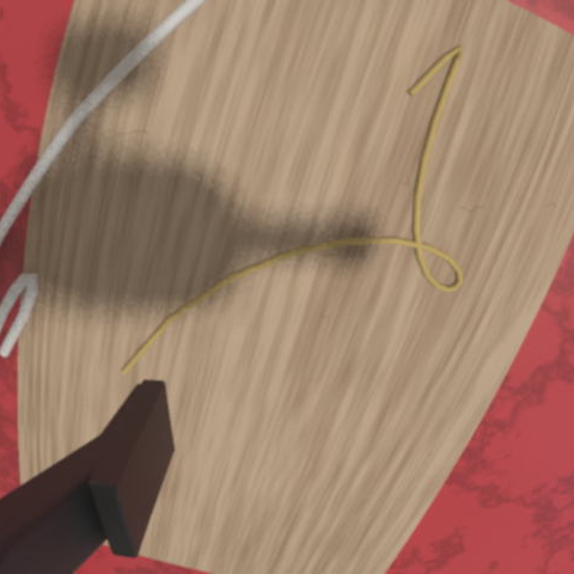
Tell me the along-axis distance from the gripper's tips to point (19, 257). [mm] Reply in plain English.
The forward offset of point (19, 257) from the gripper's fingertips along the gripper's pointing direction is 131 millimetres.

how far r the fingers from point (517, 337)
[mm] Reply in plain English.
The distance separating point (517, 337) from the fingertips is 177 millimetres.

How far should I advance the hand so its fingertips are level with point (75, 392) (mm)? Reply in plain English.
Point (75, 392) lies ahead of the gripper tips, along the gripper axis, by 132 millimetres.

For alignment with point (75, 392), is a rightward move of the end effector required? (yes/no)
no

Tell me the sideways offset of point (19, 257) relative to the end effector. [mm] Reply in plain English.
The side offset from the fingertips to point (19, 257) works out to 173 millimetres to the left.

